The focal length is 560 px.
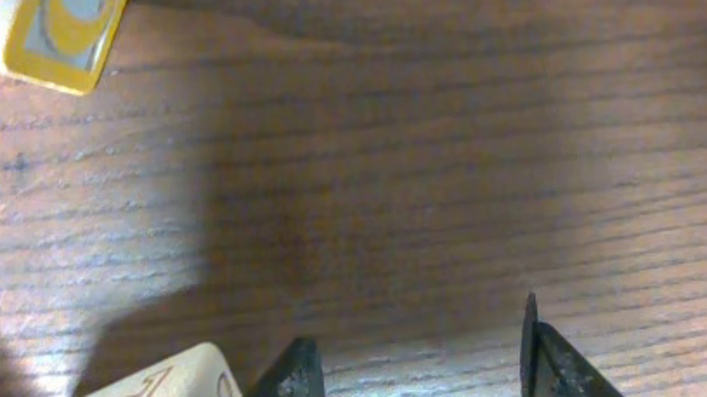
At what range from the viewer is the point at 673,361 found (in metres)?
0.114

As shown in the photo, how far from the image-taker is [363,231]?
0.361 ft

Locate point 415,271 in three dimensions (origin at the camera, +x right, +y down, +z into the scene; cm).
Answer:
(1.2, 1.4, 11.1)

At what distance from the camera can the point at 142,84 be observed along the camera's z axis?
4.22 inches

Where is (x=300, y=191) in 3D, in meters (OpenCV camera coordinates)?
(-0.010, -0.001, 0.109)

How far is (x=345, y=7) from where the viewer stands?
0.352 feet

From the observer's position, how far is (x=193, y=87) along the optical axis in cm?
10.7

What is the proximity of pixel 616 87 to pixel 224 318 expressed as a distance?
0.296ft

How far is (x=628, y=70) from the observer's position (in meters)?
0.110

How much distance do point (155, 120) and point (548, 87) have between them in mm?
76

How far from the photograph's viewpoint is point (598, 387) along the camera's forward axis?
70mm

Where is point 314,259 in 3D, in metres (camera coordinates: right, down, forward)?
(-0.007, 0.011, 0.110)

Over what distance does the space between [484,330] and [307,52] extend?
65 mm

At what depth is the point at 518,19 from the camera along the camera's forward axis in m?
0.108

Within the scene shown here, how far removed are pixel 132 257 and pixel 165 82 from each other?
0.033 metres

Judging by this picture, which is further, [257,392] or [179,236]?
[179,236]

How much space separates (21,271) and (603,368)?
11.4cm

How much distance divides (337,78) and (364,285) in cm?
4.0

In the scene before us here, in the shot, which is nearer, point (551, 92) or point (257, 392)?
point (257, 392)

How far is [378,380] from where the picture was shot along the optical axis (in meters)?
0.112

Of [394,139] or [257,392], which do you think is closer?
[257,392]
